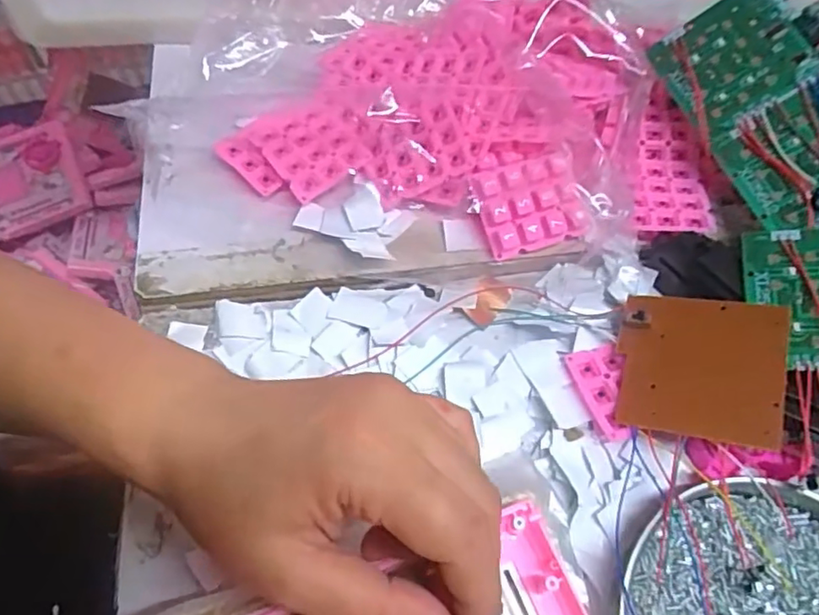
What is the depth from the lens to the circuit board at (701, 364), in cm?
29.0
